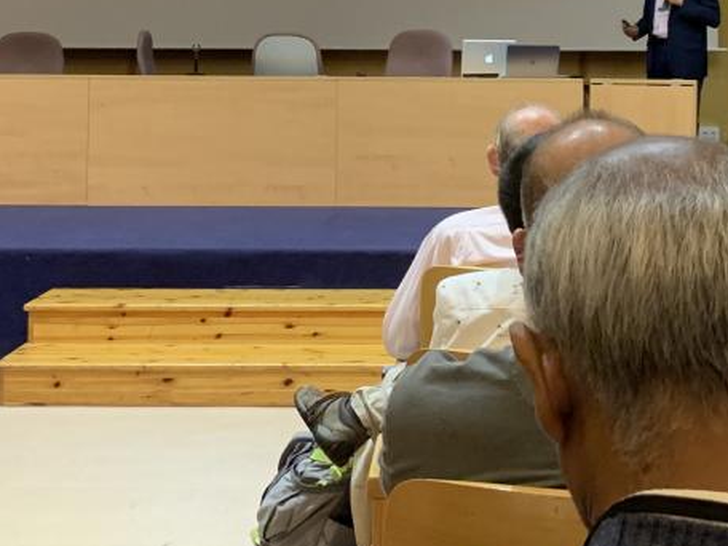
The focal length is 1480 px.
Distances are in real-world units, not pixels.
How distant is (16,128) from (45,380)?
100 inches

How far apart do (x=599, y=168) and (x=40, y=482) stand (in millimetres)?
2936

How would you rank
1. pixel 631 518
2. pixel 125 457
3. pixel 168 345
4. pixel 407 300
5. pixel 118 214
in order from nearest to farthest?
pixel 631 518 → pixel 407 300 → pixel 125 457 → pixel 168 345 → pixel 118 214

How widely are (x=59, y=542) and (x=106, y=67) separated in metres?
6.98

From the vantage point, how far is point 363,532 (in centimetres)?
233

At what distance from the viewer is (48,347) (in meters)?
4.64

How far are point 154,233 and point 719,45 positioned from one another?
17.5 ft

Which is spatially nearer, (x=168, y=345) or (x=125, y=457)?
(x=125, y=457)

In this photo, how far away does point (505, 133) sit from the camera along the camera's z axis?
10.1ft

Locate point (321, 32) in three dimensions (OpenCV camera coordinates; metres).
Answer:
(-0.27, -1.53, 9.39)

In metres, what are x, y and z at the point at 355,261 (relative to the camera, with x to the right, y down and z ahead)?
(-0.03, -0.04, 5.05)

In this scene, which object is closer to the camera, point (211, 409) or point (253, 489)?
point (253, 489)

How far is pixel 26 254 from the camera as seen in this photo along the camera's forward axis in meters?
5.03

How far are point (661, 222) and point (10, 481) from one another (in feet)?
9.91

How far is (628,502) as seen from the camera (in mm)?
645

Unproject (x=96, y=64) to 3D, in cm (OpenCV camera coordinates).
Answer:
(-173, -136, 972)

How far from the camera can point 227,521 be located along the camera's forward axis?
3198 mm

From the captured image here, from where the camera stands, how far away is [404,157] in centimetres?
665

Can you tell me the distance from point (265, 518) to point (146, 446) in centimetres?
117

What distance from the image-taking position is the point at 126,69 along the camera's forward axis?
9707mm

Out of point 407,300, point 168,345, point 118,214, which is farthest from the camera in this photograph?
point 118,214

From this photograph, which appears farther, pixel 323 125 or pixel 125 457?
pixel 323 125

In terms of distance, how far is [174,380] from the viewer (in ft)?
14.5
